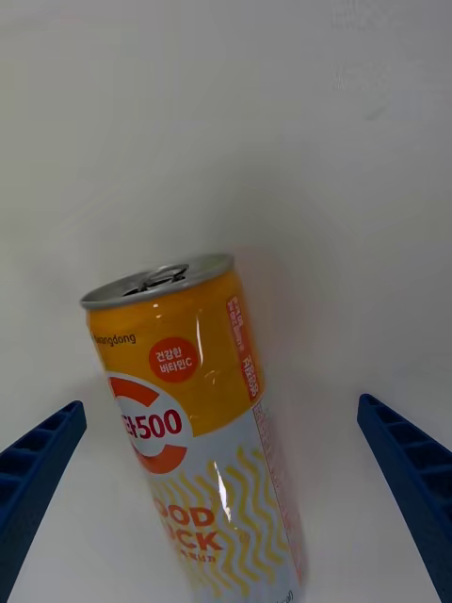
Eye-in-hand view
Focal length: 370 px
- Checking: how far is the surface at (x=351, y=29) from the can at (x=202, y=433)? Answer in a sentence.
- They're about 5.1 inches apart.
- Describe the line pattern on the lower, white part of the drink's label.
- It has wavy yellow lines running across a white background.
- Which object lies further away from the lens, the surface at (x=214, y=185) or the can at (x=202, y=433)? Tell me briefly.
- The surface at (x=214, y=185).
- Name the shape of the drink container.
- A tall, slim cylinder
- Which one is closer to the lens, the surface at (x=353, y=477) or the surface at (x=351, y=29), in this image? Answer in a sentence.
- The surface at (x=351, y=29) is nearer.
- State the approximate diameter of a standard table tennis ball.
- A standard table tennis ball is about 40 millimetres in diameter.
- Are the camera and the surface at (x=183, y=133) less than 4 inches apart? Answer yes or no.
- No.
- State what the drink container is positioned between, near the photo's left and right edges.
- Two dark blue gripper fingers
